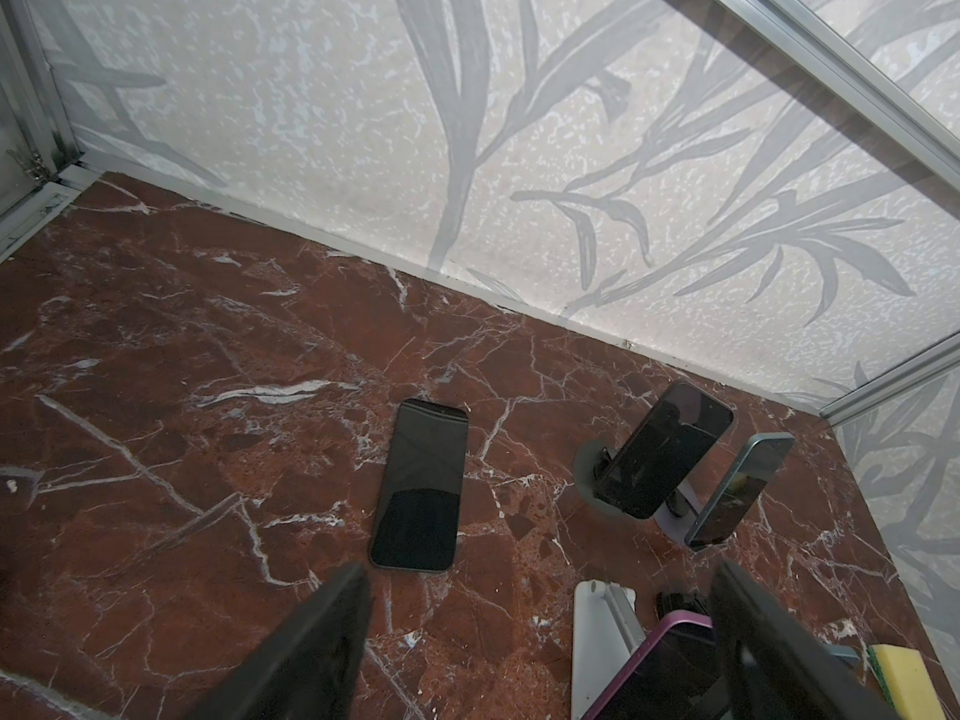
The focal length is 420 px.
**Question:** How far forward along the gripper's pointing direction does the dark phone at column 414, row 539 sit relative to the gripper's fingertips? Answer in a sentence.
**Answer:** Ignoring sideways offset, the dark phone at column 414, row 539 is ahead of the fingertips along the approach axis by 18.9 cm.

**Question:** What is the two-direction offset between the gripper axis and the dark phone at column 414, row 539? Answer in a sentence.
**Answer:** The alignment correction needed for the dark phone at column 414, row 539 in the gripper's frame is 10.5 cm to the left and 20.7 cm down.

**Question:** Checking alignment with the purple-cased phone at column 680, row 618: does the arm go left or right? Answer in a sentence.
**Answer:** To line up with the purple-cased phone at column 680, row 618, the gripper must shift right.

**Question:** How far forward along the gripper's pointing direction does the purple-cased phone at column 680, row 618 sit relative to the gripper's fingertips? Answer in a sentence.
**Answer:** Counting only the direction the gripper points, the purple-cased phone at column 680, row 618 is ahead of the jaw tips by 10.6 cm.

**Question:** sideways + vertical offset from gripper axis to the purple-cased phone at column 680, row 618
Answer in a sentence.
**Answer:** The alignment correction needed for the purple-cased phone at column 680, row 618 in the end effector's frame is 9.3 cm to the right and 18.1 cm down.

